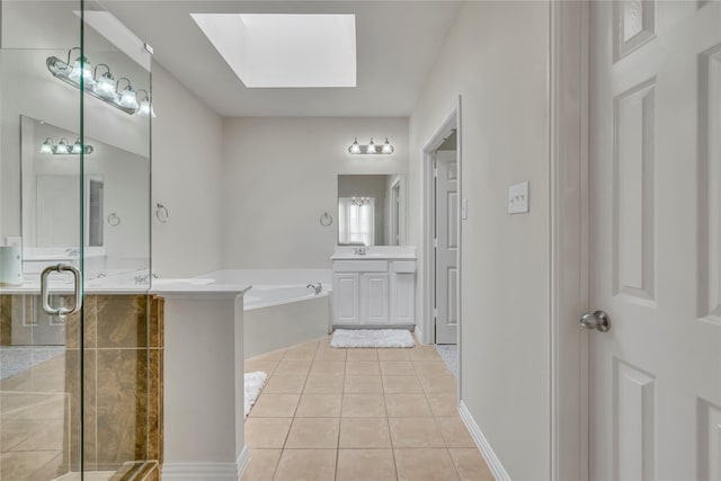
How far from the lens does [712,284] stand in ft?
2.64

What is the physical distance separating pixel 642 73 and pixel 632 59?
0.21ft

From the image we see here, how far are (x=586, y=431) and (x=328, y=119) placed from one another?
4.36 metres

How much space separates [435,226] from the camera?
3.76m

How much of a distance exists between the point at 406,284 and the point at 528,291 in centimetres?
279

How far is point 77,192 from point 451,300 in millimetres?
3119

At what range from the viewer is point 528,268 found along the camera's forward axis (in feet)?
4.72

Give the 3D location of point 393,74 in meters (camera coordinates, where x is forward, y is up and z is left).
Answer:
(3.46, 1.52, -0.30)

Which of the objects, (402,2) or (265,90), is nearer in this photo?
(402,2)

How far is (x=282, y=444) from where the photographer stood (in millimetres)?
2027

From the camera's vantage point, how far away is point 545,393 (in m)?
1.29

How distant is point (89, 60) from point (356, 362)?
2743 millimetres

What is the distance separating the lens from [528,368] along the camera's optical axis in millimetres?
1445

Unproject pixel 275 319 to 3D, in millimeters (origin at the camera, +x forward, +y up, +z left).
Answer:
(3646, -761, 821)

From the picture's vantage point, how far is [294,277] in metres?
4.81

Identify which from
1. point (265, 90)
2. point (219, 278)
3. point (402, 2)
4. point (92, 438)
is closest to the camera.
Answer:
point (92, 438)

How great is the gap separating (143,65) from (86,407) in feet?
5.29

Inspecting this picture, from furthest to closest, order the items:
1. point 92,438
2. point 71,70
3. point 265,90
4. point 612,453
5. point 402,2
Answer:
point 265,90 → point 402,2 → point 71,70 → point 92,438 → point 612,453

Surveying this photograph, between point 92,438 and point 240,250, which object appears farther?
point 240,250

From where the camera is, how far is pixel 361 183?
4.82m

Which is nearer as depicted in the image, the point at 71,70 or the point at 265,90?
the point at 71,70

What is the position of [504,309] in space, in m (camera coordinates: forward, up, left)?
(1.70, -0.31, -0.65)

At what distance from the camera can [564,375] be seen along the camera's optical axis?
1.19 meters
